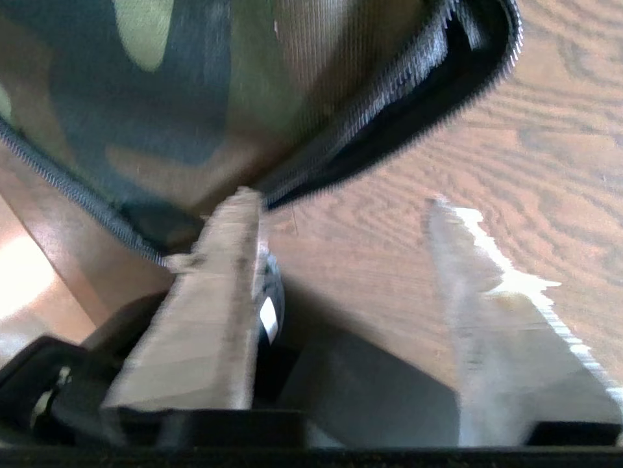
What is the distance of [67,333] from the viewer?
81.5cm

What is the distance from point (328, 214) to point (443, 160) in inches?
4.43

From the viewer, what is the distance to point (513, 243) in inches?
12.69

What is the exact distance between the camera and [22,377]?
0.315m

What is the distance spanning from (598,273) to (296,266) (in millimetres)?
262

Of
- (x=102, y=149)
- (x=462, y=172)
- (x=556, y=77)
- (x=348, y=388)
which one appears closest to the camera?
(x=102, y=149)

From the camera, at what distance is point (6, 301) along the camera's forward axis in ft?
2.748

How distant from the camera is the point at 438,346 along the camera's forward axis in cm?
44.0

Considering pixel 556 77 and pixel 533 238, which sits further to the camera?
pixel 533 238

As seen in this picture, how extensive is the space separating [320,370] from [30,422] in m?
0.231

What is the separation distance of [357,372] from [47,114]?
0.326 metres

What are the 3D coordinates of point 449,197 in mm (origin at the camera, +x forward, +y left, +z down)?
(316, -104, -27)

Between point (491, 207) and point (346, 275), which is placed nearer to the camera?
point (491, 207)

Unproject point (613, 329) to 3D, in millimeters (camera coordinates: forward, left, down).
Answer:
(341, -248, 78)

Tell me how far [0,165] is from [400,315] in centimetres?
51.4

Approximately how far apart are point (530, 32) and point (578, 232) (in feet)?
0.477

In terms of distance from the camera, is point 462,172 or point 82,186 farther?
point 462,172

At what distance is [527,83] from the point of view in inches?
9.77

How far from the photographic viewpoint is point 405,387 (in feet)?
1.350

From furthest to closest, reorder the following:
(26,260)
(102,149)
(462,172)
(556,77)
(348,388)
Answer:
(26,260) > (348,388) > (462,172) > (556,77) > (102,149)

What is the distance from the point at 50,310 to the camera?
77.2cm

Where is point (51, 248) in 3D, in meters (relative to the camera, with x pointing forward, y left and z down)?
(0.608, 0.384, 0.022)

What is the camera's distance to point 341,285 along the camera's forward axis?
0.428 metres
